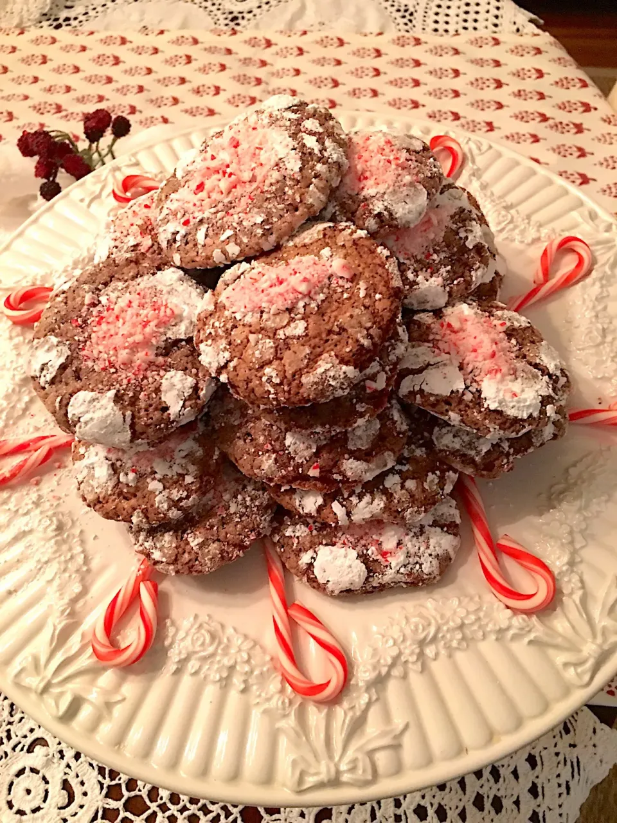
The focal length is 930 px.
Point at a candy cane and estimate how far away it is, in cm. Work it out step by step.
Position in the image: (310, 629)
Edge pixels: (264, 541), (328, 699)
Apparent size = √((328 - 264)² + (699 - 541)²) = 170 px
Real size ≈ 5.9 cm
Distance from the camera = focal length × real size / apparent size = 930 × 5.9 / 170 = 32.3 cm
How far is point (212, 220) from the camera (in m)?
0.300
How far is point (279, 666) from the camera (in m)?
0.321
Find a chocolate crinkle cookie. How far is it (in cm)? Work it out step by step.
Position in the image: (301, 317)
Edge pixels: (212, 375), (393, 259)
Apparent size = √((393 - 212)² + (375 - 259)²) = 215 px
Real size ≈ 6.5 cm
Distance from the camera = focal length × real size / apparent size = 930 × 6.5 / 215 = 28.1 cm
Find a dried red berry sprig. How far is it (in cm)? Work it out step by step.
Position in the image: (69, 150)
Edge pixels: (35, 166), (130, 123)
Apparent size = √((130 - 35)² + (166 - 123)²) = 104 px
Real size ≈ 5.5 cm
Distance from the camera = focal length × real size / apparent size = 930 × 5.5 / 104 = 49.2 cm
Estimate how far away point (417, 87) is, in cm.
58.7
